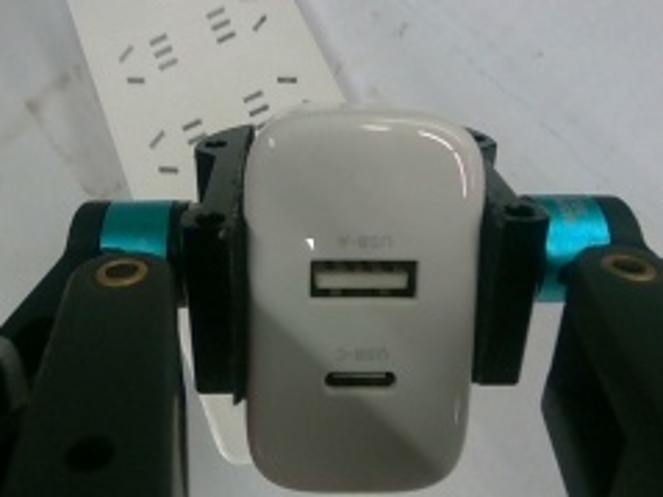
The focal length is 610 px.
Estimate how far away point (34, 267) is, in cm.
25.1
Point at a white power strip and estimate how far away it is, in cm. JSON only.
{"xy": [195, 34], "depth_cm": 23.8}
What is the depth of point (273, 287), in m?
0.09
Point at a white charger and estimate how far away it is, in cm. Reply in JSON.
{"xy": [362, 201], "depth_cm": 8.9}
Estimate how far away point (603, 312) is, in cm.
6.8
